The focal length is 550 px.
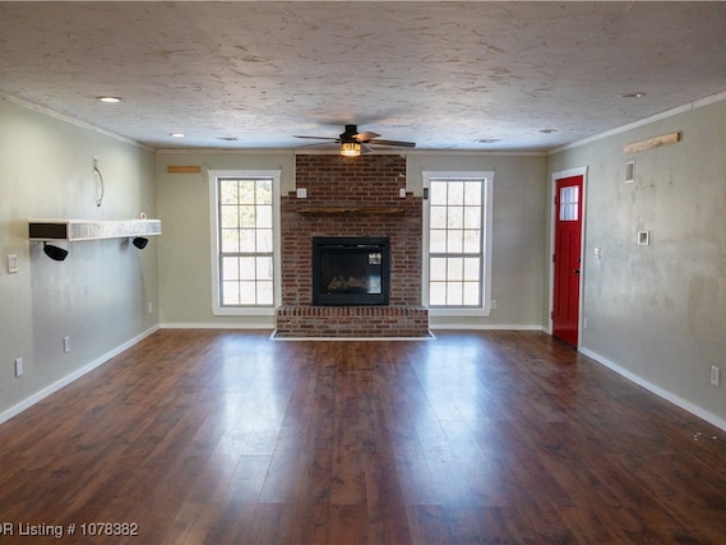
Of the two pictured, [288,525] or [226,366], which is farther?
[226,366]

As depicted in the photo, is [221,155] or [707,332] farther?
[221,155]

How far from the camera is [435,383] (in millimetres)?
5008

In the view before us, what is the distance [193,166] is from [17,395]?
3.88 meters

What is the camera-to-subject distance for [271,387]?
484 centimetres

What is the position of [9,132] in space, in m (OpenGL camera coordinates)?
(-2.61, 1.03, -4.01)

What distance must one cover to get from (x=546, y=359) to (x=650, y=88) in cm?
307

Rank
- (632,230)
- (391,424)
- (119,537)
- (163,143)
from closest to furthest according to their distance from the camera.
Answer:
(119,537)
(391,424)
(632,230)
(163,143)

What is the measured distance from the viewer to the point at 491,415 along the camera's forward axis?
418 centimetres

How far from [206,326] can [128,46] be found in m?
5.06

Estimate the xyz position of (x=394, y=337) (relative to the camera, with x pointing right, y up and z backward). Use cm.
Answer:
(40, -82, -699)

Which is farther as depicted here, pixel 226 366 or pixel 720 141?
pixel 226 366

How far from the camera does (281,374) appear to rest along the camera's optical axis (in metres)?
5.25

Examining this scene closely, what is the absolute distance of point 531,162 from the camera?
7.42 m

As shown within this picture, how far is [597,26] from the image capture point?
8.51ft

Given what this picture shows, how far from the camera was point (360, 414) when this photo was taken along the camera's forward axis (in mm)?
4161

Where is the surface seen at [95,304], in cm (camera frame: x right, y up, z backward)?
(-266, -32, -541)

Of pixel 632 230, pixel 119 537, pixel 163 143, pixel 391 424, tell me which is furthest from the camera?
pixel 163 143

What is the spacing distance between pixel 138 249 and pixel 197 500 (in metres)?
4.46

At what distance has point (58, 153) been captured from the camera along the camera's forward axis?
186 inches

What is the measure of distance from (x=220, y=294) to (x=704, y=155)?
566 cm

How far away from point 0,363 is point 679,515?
4340mm

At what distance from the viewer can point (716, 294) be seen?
404 centimetres
